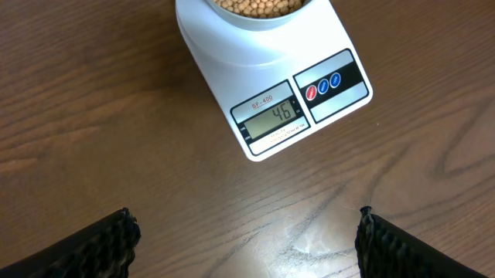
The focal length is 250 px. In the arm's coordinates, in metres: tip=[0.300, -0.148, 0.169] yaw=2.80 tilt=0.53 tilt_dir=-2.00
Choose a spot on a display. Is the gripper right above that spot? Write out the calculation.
Display: pixel (281, 113)
Going straight down, the gripper lands at: (239, 182)
Offset right in the image: about 0.041 m
Offset up in the image: about 0.073 m
Image right, in the arm's axes = (cos(yaw), sin(yaw)) = (cos(2.80), sin(2.80)) = (-0.942, 0.335)
Image up, in the arm's axes = (-sin(yaw), cos(yaw)) = (-0.335, -0.942)
Move = offset right * image right + offset up * image up = 0.041 * (-0.942, 0.335) + 0.073 * (-0.335, -0.942) = (-0.063, -0.055) m
New position = tip + move = (0.300, -0.148) + (-0.063, -0.055) = (0.237, -0.203) m
Length of the move = sqrt((-0.063)^2 + (-0.055)^2) = 0.084 m
Lined up (within 0.02 m)? 0.084 >= 0.02, so no
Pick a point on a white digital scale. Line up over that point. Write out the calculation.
White digital scale: pixel (279, 64)
Going straight down, the gripper lands at: (239, 182)
Offset right in the image: about 0.038 m
Offset up in the image: about 0.121 m
Image right, in the arm's axes = (cos(yaw), sin(yaw)) = (cos(2.80), sin(2.80)) = (-0.942, 0.335)
Image up, in the arm's axes = (-sin(yaw), cos(yaw)) = (-0.335, -0.942)
Move = offset right * image right + offset up * image up = 0.038 * (-0.942, 0.335) + 0.121 * (-0.335, -0.942) = (-0.076, -0.101) m
New position = tip + move = (0.300, -0.148) + (-0.076, -0.101) = (0.224, -0.249) m
Length of the move = sqrt((-0.076)^2 + (-0.101)^2) = 0.126 m
Lined up before the move (within 0.02 m)? 0.126 >= 0.02, so no
